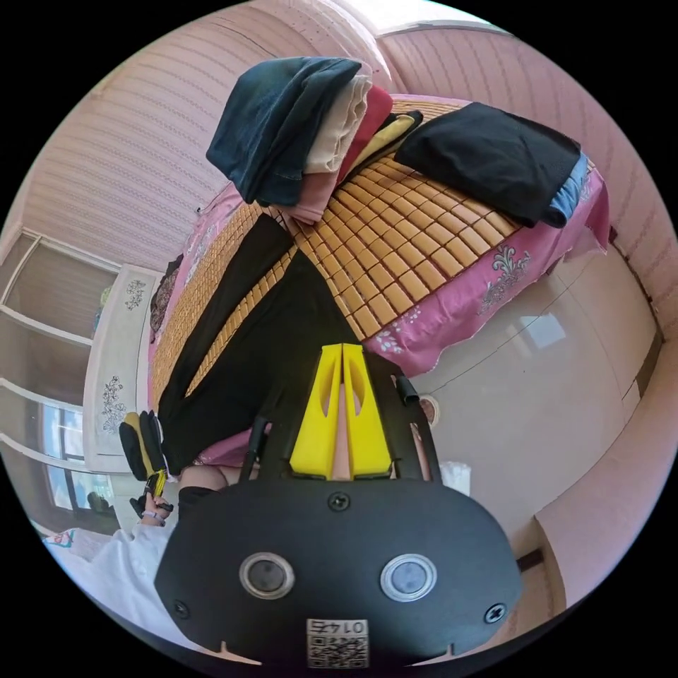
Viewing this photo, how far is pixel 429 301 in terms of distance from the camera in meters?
0.26

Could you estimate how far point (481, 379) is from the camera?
2.119ft

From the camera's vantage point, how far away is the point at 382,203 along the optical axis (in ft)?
1.04

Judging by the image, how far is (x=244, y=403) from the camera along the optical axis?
1.345ft

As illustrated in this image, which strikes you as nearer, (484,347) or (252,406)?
(252,406)

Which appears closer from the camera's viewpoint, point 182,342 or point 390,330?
point 390,330

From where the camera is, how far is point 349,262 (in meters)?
0.33

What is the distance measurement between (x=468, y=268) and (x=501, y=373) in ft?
2.04

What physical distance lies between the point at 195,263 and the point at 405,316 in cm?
134.0

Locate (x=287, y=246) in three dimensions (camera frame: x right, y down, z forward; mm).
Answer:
(-125, -239, 434)

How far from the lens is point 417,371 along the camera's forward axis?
37.6 cm

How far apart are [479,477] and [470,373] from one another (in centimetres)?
41.9

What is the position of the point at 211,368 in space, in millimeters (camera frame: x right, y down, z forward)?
(-386, 66, 523)

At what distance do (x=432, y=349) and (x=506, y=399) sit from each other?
549mm

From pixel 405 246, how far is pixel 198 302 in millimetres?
883

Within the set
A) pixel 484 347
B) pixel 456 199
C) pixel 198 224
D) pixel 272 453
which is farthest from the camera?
pixel 198 224

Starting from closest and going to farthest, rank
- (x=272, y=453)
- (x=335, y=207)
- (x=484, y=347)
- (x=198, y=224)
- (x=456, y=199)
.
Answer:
1. (x=272, y=453)
2. (x=456, y=199)
3. (x=335, y=207)
4. (x=484, y=347)
5. (x=198, y=224)

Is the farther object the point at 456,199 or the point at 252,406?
the point at 252,406

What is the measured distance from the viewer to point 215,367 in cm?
50.5

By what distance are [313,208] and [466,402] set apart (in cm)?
80.1

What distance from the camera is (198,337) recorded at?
24.34 inches

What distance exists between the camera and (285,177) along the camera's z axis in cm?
28.6

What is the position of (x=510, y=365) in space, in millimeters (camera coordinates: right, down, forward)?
(658, 74, 594)
